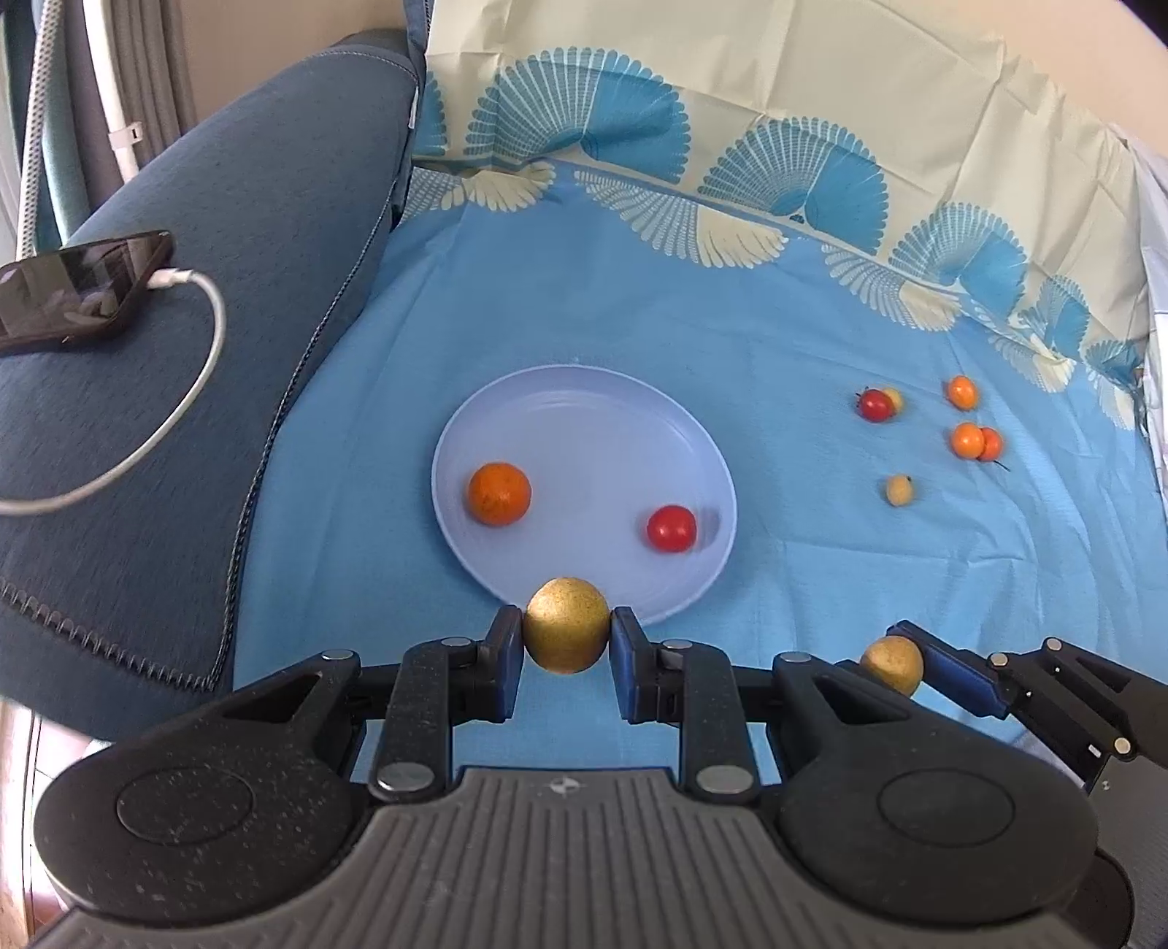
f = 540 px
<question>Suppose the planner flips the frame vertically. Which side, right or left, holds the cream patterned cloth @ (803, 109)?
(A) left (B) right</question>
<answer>B</answer>
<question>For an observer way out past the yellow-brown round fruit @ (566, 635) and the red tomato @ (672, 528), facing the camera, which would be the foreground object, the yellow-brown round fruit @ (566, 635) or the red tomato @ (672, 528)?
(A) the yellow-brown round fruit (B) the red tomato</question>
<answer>B</answer>
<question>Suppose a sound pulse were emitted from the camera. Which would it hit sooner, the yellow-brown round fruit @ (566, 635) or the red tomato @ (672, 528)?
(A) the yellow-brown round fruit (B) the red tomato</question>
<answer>A</answer>
